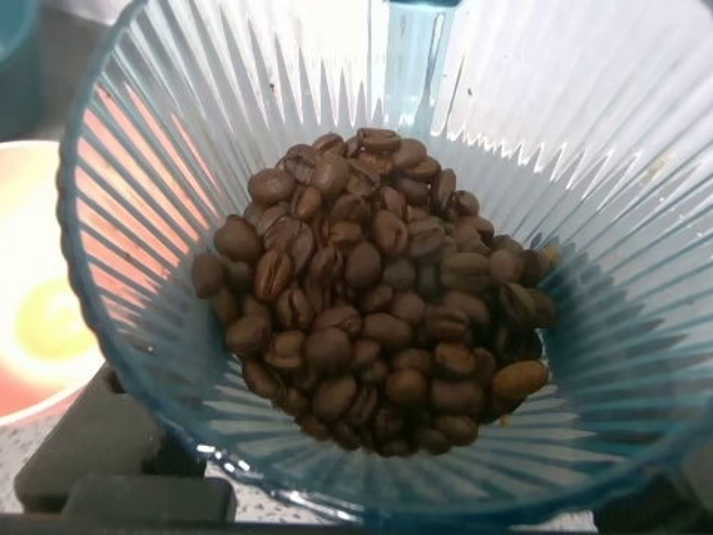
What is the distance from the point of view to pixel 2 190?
0.848ft

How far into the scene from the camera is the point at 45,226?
278 millimetres

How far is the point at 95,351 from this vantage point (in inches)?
10.89

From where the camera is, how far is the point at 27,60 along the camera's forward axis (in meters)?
0.276

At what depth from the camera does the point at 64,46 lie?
0.372 metres

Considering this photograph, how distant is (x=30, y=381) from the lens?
0.260 meters

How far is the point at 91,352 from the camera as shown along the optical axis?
276 millimetres

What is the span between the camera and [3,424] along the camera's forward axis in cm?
19.0
